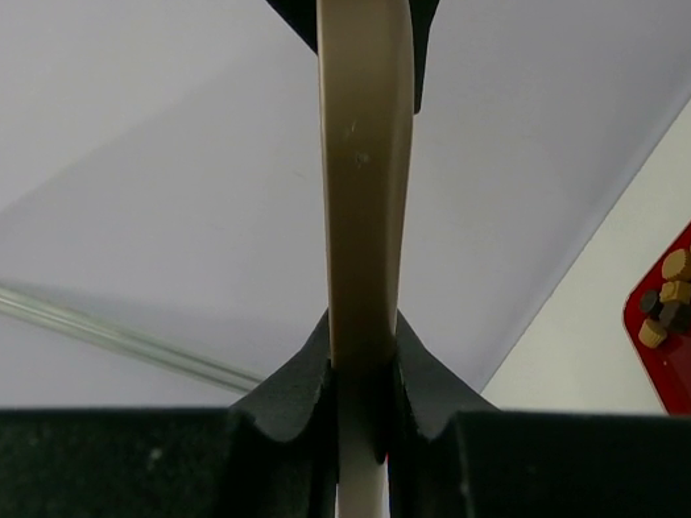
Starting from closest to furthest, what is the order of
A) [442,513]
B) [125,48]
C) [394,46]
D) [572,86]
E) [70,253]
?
[442,513], [394,46], [572,86], [125,48], [70,253]

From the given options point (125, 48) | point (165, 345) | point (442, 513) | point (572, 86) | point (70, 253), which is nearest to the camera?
point (442, 513)

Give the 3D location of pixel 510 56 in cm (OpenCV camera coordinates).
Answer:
(18.9, -23.2, 57.6)

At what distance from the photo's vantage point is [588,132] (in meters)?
0.606

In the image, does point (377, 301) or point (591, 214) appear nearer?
point (377, 301)

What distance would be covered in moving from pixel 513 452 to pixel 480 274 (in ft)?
2.368

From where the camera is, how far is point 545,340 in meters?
0.673

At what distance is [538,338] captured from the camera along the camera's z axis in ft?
2.272

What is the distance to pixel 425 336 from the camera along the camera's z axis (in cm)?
80.2

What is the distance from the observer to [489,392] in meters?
0.780

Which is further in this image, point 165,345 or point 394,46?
point 165,345

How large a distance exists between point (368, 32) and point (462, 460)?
0.064 m

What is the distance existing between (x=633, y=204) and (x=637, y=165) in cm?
6.1

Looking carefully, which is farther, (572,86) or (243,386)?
(243,386)

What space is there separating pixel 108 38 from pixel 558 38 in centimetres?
52.5

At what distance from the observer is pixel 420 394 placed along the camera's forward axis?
0.084 meters

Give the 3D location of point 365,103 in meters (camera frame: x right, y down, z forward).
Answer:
(0.003, -0.024, 0.078)

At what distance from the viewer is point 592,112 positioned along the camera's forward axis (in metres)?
0.594

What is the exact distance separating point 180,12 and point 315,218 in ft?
0.975

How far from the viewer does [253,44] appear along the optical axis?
1.997 ft

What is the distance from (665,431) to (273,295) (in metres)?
0.778

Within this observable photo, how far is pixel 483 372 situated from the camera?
0.821 m

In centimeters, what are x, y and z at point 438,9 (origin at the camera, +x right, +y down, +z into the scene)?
(10.3, -27.5, 56.2)
